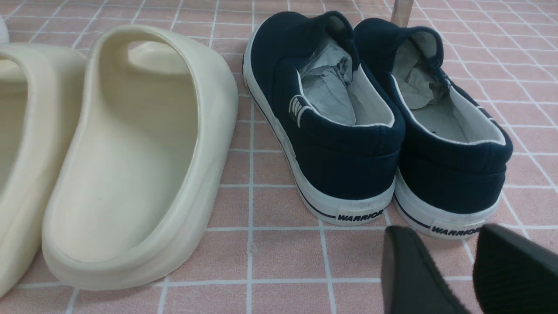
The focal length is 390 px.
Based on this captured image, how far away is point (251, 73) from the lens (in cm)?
38.0

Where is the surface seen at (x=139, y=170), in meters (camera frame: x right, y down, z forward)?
(-0.118, 0.005, 0.317)

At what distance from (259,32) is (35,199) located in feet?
0.810

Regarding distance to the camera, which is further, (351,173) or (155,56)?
(155,56)

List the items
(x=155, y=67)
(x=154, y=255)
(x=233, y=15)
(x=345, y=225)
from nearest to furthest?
(x=154, y=255)
(x=345, y=225)
(x=155, y=67)
(x=233, y=15)

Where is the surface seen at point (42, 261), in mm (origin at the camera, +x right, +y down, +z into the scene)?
(-170, 68, 277)

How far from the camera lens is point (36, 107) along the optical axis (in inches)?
11.00

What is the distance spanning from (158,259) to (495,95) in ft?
1.327

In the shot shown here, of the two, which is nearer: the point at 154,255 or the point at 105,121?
the point at 154,255

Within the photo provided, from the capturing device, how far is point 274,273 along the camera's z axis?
273 millimetres

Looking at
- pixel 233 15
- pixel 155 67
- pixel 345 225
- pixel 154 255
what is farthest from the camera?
pixel 233 15

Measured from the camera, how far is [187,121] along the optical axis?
1.184 feet

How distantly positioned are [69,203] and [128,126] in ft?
0.290

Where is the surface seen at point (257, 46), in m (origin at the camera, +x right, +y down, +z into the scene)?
(-0.028, -0.113, 0.381)

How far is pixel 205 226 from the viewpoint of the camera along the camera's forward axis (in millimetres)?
280

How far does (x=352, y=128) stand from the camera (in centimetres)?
25.1

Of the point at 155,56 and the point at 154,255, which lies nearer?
the point at 154,255

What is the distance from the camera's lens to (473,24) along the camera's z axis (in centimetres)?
58.6

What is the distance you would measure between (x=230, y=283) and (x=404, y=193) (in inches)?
5.60

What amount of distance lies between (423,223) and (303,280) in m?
0.098

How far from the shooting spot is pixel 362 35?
356 mm

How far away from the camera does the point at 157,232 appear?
0.241 m

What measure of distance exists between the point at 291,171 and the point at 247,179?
0.039 metres
